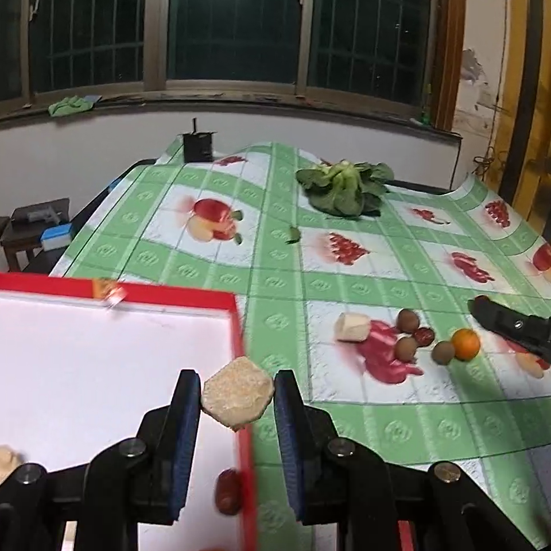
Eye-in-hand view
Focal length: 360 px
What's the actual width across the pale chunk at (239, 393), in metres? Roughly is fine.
Approximately 0.02 metres.
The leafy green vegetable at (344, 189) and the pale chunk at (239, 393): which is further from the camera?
The leafy green vegetable.
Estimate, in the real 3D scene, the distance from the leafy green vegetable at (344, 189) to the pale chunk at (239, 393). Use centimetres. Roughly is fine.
Approximately 54 centimetres.
